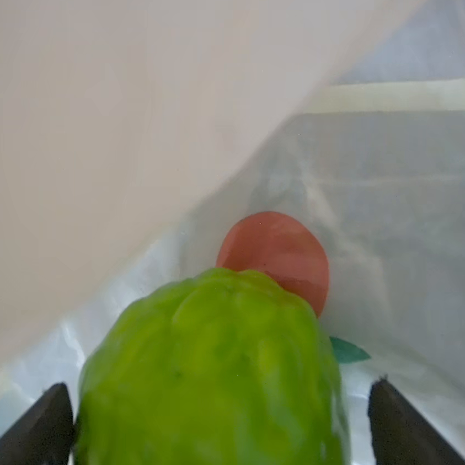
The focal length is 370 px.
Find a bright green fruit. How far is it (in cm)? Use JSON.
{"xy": [213, 435], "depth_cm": 7.3}
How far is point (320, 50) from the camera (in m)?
0.122
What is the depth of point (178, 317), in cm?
8.9
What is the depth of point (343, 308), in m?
0.123
